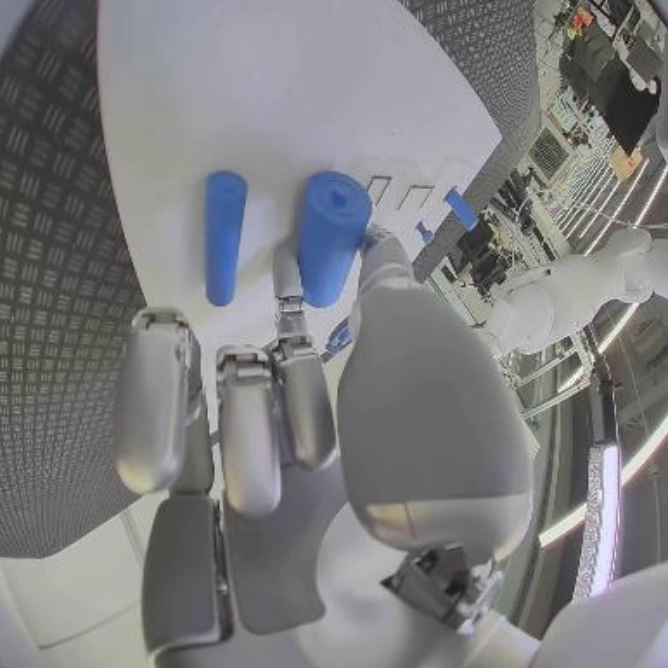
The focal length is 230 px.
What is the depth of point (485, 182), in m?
0.365
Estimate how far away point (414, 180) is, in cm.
14.1
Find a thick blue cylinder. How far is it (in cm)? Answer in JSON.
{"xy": [329, 236], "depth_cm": 10.3}
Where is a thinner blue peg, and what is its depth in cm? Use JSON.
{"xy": [224, 236], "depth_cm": 7.6}
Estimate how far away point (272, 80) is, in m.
0.060
